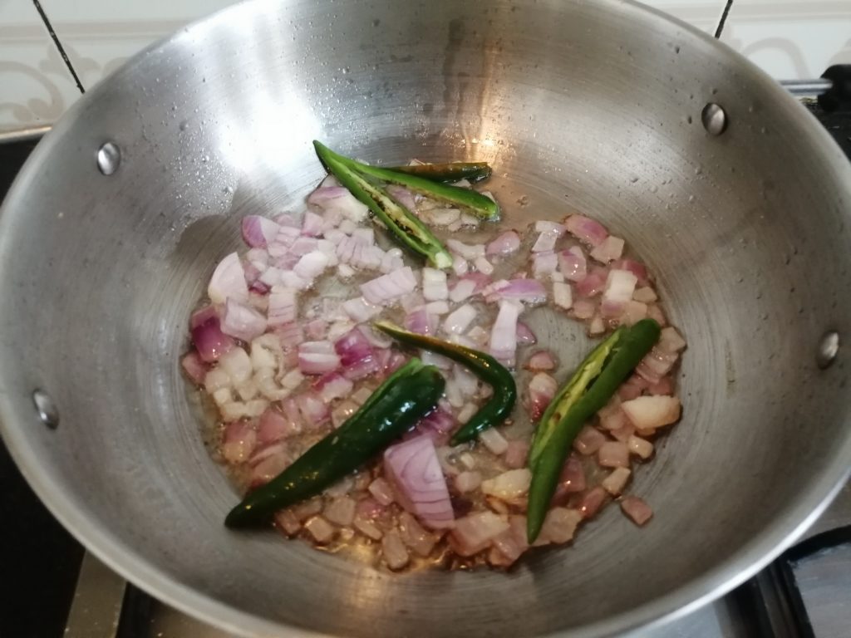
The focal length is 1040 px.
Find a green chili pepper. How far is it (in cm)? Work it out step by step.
Position in the image: (347, 444)
Edge pixels: (229, 527), (439, 374)
Size in the image = sqrt((439 - 229)**2 + (527 - 374)**2) = 260 px
Physical size ~ 8.1 cm
Depth = focal length * physical size / size in the image = 1040 * 8.1 / 260 = 32.4 cm
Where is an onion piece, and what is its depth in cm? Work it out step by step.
Position in the image: (420, 481)
Edge pixels: (401, 442), (442, 528)
Size in the image = sqrt((442 - 401)**2 + (528 - 442)**2) = 95 px
Physical size ~ 2.9 cm
Depth = focal length * physical size / size in the image = 1040 * 2.9 / 95 = 31.7 cm
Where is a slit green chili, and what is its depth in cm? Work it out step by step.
Position in the image: (580, 411)
Edge pixels: (526, 533), (643, 319)
Size in the image = sqrt((643 - 526)**2 + (533 - 319)**2) = 244 px
Physical size ~ 7.9 cm
Depth = focal length * physical size / size in the image = 1040 * 7.9 / 244 = 33.7 cm
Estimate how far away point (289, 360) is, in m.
0.356
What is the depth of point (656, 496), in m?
0.325
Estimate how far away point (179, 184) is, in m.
0.371
